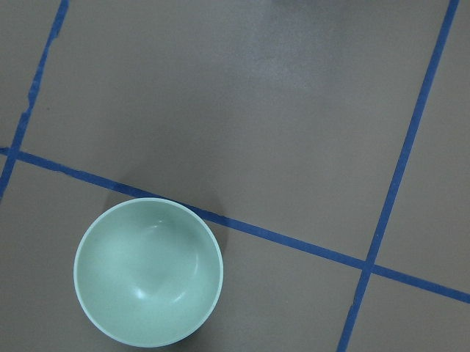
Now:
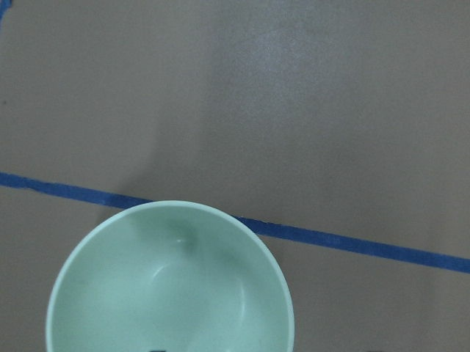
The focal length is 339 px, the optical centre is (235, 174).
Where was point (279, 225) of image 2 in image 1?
[228, 218]
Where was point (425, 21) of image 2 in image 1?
[350, 90]
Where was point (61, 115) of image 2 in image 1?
[87, 123]
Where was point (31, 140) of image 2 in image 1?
[65, 138]
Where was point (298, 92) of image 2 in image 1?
[254, 129]
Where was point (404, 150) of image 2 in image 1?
[318, 179]
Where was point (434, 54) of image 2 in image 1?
[351, 115]
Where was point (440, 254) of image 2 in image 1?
[330, 249]
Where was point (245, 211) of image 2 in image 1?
[207, 206]
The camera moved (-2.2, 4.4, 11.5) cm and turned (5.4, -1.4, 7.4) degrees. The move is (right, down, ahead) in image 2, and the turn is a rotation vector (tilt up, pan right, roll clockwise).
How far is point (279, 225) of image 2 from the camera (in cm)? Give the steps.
In image 1: (228, 218)
Lens distortion: small
With the camera's turn undone = (228, 218) rotated by (-5.4, 1.4, -7.4) degrees = (244, 251)
Disparity in x = 244 - 279 = -35 px
Pixels from centre = 244 - 235 = 9 px
Depth = (focal length * move right - pixels from centre * move ahead) / disparity = (339 * (-2.2) - 9 * 11.5) / (-35) = (-745.8 - 103.5) / (-35) = -849.3 / (-35) = 24.3 cm
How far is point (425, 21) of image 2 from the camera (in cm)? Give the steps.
In image 1: (350, 90)
Lens distortion: small
With the camera's turn undone = (350, 90) rotated by (-5.4, 1.4, -7.4) degrees = (347, 108)
Disparity in y = 108 - 21 = 87 px
Pixels from centre = 108 - 174 = -66 px
Depth = (focal length * move down - pixels from centre * move ahead) / disparity = (339 * 4.4 - (-66) * 11.5) / 87 = (1491.6 - (-759)) / 87 = 2250.6 / 87 = 25.9 cm
